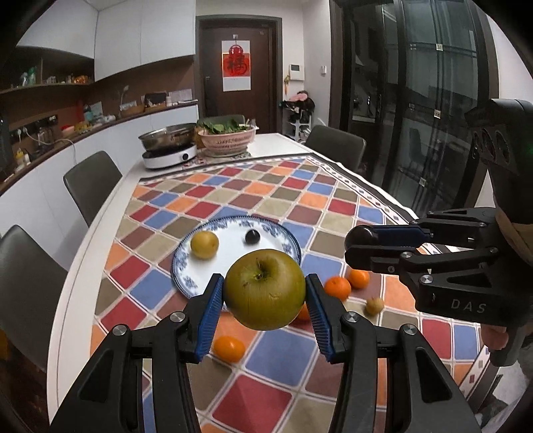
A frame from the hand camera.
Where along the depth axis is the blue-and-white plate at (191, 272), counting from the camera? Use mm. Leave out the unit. 310
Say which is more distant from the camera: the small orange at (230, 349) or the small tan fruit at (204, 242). small tan fruit
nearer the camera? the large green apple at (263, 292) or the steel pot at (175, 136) large green apple
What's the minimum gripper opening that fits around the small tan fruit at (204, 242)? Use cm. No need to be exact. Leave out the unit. 5
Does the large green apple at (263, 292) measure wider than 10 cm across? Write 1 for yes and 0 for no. 0
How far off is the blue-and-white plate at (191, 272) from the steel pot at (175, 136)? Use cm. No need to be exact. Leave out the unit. 59
